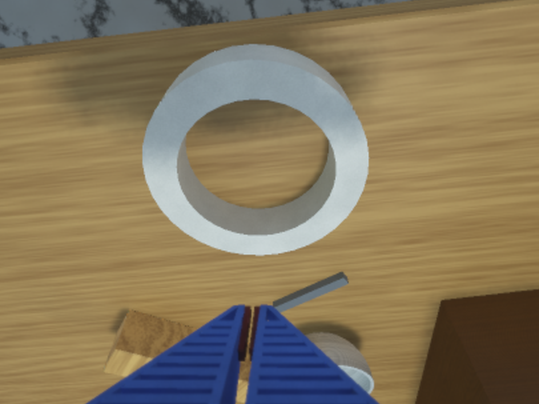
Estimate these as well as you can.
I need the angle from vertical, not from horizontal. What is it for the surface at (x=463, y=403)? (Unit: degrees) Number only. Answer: 0
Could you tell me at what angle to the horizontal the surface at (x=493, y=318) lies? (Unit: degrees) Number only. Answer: 90
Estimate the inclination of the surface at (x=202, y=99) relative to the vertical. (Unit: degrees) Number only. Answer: 90
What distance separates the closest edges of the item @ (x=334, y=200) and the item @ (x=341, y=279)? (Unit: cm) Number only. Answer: 5.8
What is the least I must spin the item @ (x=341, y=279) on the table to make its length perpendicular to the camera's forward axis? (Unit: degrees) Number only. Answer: 35
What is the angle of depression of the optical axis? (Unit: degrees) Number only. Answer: 53
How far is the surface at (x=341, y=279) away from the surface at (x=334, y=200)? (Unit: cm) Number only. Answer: 8.6
